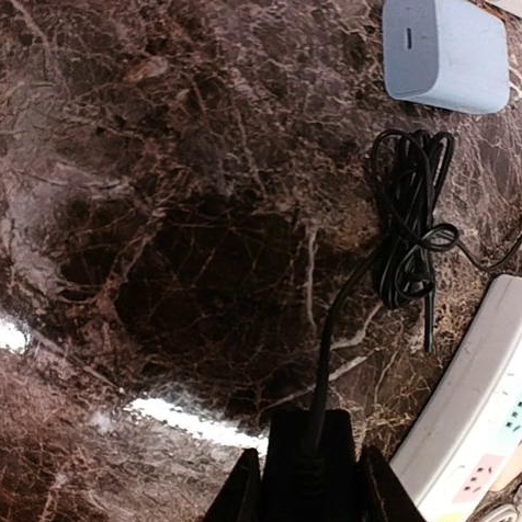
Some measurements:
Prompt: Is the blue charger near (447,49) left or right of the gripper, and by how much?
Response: Right: 4.3 cm

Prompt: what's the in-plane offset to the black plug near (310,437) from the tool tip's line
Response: Left: 0.0 cm; up: 0.3 cm

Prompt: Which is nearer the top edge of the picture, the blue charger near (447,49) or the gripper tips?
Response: The blue charger near (447,49)

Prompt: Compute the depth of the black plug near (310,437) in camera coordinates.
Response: 9.7 cm

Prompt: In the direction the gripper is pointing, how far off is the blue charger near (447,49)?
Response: 5.6 cm

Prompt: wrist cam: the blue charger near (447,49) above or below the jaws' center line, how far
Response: Up: 10.8 cm

